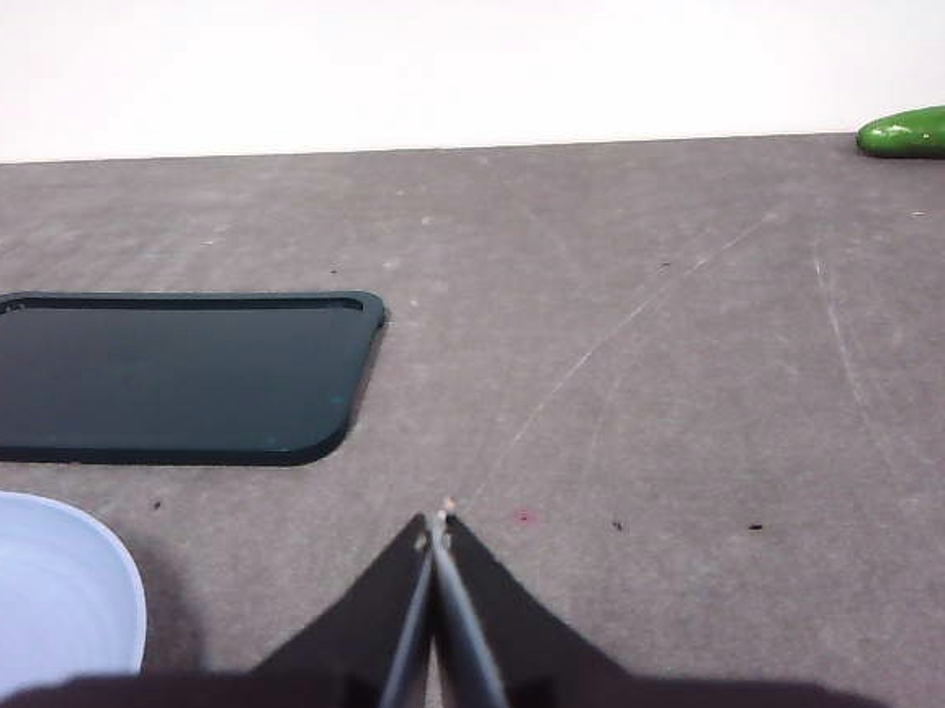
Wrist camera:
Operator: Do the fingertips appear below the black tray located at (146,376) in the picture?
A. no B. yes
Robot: B. yes
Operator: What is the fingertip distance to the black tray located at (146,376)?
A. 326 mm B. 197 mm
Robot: A. 326 mm
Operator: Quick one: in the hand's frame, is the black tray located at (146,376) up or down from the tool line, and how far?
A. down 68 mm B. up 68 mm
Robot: A. down 68 mm
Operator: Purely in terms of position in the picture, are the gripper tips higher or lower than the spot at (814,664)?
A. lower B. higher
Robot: B. higher
